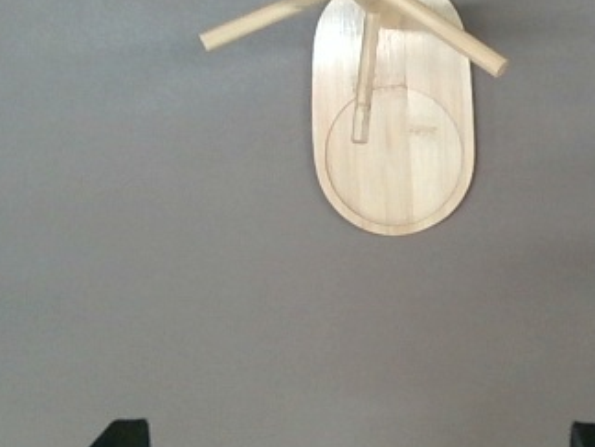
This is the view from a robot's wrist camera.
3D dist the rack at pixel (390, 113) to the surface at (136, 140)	226 mm
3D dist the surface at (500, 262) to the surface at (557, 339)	88 mm
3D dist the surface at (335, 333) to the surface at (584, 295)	227 mm
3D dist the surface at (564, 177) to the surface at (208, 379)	373 mm
